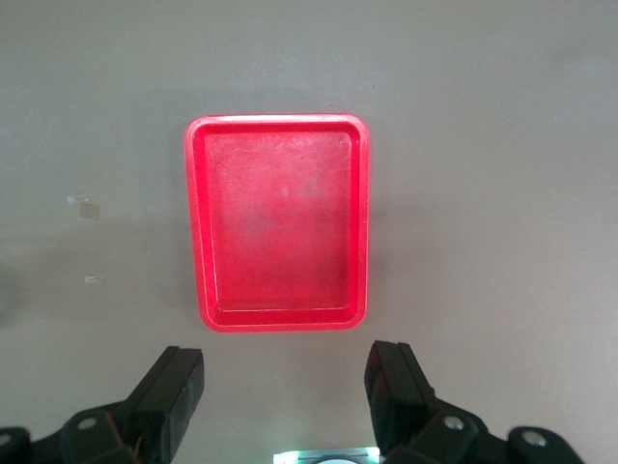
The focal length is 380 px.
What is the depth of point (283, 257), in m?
0.601
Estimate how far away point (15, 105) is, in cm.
54.1
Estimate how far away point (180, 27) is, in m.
0.521
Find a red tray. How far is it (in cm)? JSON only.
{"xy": [277, 183], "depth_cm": 57.3}
